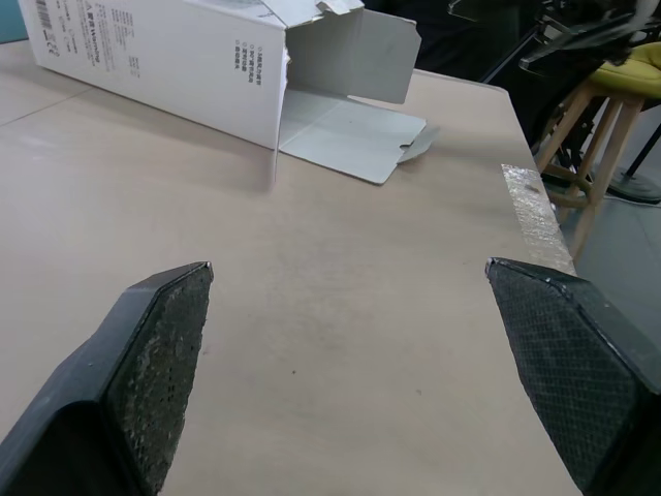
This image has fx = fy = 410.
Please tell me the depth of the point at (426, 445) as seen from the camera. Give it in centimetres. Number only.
14.4
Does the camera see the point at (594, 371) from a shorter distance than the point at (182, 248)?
yes
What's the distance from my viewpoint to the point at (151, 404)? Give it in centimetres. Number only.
6.6
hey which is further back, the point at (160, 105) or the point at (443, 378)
point at (160, 105)
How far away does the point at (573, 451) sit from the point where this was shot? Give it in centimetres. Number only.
7.0
